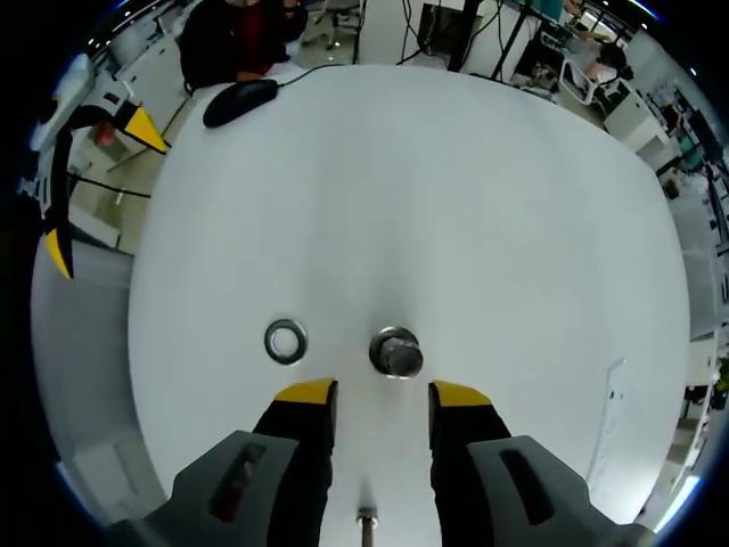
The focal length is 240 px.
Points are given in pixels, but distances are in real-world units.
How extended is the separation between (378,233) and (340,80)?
0.780 feet

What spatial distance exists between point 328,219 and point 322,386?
139 mm

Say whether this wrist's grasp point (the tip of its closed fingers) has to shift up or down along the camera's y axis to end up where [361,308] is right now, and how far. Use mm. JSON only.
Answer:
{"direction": "up", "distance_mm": 40}

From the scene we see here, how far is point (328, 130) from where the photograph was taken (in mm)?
217

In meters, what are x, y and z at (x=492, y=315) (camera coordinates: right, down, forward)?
(0.098, 0.030, 0.181)

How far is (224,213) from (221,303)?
86 millimetres

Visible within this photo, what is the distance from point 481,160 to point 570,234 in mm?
131

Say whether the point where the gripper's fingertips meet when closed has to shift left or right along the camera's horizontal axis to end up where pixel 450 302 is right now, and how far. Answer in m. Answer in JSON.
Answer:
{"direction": "right", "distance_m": 0.056}

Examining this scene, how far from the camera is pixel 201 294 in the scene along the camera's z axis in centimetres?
17.7

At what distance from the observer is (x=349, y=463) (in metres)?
0.152

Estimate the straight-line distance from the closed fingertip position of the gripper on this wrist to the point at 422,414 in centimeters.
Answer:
6.5

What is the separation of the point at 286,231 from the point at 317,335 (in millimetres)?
89

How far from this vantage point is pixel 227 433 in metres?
0.151

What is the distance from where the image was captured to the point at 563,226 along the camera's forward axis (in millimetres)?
203

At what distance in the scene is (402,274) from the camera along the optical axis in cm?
18.6

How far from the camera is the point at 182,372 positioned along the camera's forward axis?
0.161 metres

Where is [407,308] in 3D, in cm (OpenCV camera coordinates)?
(2.6, 2.2, 18.0)

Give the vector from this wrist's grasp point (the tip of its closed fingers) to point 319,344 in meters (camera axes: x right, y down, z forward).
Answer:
(-0.044, -0.013, 0.047)

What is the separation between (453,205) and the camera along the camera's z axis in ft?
0.659

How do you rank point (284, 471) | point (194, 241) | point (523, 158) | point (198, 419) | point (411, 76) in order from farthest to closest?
point (411, 76), point (523, 158), point (194, 241), point (198, 419), point (284, 471)

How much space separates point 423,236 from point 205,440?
27.5cm

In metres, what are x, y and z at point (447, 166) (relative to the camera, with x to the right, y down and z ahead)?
(0.072, -0.109, 0.210)

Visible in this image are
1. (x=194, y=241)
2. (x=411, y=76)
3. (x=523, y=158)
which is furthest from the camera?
(x=411, y=76)

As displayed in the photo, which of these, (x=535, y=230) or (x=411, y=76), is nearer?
(x=535, y=230)

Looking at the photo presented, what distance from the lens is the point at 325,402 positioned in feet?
0.268

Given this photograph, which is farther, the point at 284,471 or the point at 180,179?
the point at 180,179
